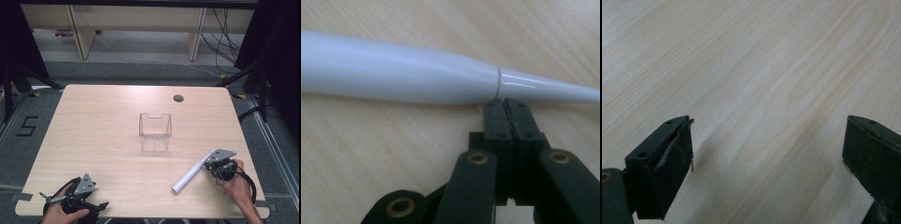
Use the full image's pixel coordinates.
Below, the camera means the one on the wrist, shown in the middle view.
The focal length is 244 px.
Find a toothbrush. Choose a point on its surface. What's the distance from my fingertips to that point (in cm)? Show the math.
Where the fingertips would meet: at (500, 116), depth ≈ 11.2 cm
Toothbrush: at (383, 71), depth ≈ 10.3 cm
Ahead = object depth − fingertip depth = 10.3 − 11.2 = -0.9 cm
Right of the fingertips ≈ -5.0 cm
Down from the fingertips ≈ -1.9 cm
Total distance = √(ahead² + right² + down²) = √((-0.9)² + (-5.0)² + (-1.9)²) = 5.4 cm
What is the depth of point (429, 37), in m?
0.13
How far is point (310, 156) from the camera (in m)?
0.10
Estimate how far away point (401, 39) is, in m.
0.13
